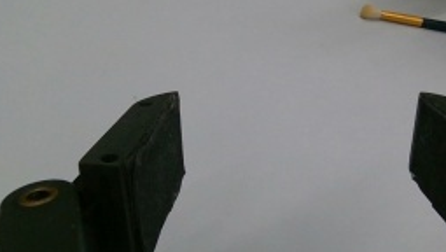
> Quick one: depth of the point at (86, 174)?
7.6 centimetres
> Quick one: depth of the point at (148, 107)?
9.7 centimetres
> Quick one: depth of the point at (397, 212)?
17.8 centimetres
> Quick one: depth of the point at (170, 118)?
9.6 centimetres
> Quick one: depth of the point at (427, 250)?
16.3 centimetres
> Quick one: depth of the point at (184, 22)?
30.0 centimetres
